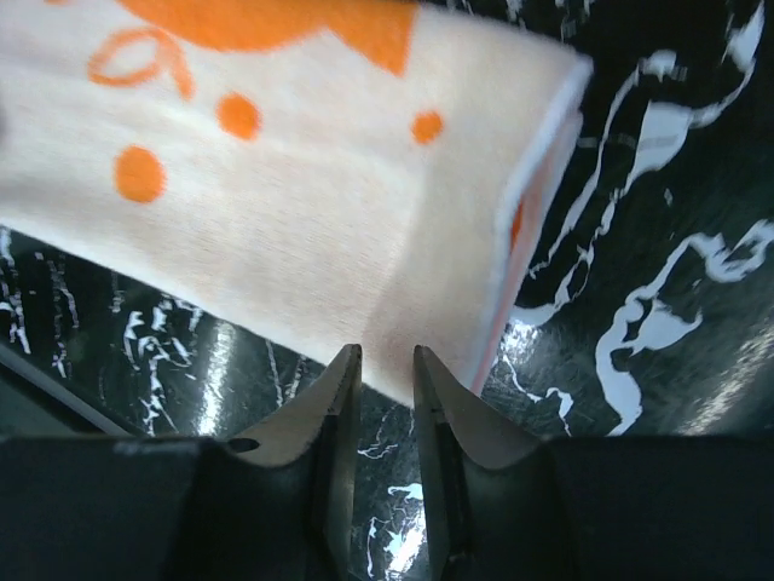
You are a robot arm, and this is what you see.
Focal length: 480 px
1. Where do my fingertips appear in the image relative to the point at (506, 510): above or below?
Above.
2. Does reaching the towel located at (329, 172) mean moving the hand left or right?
Left.
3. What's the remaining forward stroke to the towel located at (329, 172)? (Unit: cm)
5.7 centimeters.
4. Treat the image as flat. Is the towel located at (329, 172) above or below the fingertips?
Above.
